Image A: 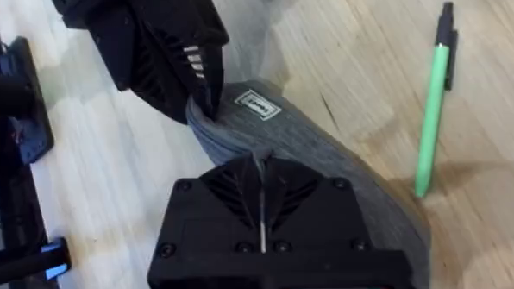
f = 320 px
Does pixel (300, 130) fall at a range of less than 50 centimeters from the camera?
yep
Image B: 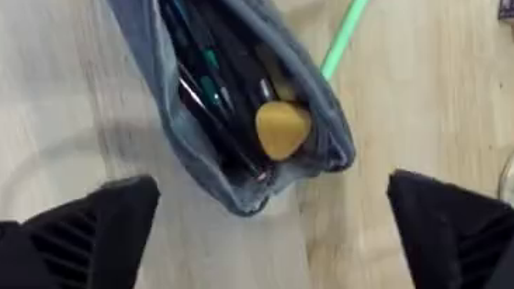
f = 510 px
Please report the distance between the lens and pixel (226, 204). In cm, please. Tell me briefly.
Close to 31.8 centimeters.
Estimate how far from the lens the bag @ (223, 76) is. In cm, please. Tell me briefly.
Depth: 35.2 centimeters.
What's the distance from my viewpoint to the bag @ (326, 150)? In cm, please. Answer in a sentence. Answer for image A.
It's 23.5 centimeters away.
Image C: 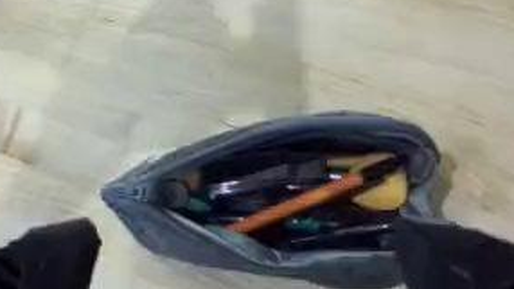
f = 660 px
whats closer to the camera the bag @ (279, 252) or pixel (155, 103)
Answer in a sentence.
The bag @ (279, 252) is closer to the camera.
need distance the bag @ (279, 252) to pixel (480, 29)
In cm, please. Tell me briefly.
Around 22.1 centimeters.
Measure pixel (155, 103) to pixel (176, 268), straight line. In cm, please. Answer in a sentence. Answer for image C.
That's roughly 14.1 centimeters.
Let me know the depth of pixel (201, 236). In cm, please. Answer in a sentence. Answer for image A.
That's 12.1 centimeters.
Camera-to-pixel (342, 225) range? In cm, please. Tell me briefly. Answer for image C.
Looks like 43.6 centimeters.
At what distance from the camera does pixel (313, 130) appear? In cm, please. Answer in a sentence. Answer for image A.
It's about 24.7 centimeters away.
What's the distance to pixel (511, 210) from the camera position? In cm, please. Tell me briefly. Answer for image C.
43.5 centimeters from the camera.
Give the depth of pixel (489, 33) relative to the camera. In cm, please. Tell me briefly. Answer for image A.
Approximately 22.5 centimeters.
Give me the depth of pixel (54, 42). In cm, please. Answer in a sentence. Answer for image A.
It's 47.9 centimeters away.
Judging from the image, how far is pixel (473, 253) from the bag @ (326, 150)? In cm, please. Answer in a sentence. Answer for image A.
It's about 12.8 centimeters.
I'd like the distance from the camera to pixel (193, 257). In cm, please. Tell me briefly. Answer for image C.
Maybe 46.0 centimeters.
